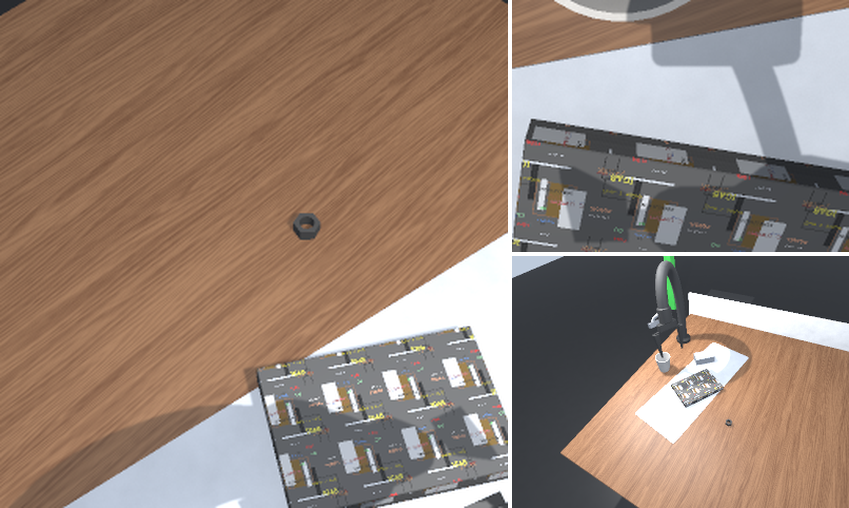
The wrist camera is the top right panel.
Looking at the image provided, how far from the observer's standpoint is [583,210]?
0.991 ft

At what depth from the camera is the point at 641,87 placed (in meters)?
0.290

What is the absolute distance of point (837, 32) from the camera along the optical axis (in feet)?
0.932

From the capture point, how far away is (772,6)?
10.78 inches
